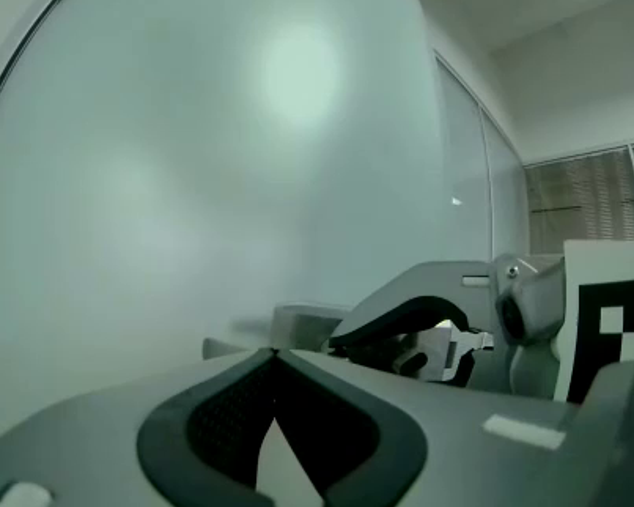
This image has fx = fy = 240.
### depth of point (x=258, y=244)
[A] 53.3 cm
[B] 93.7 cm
[A]

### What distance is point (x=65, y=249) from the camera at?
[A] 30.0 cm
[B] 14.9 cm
[A]

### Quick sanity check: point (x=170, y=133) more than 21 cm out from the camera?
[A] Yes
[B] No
[A]

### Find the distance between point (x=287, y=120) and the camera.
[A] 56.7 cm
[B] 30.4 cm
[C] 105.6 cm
[A]

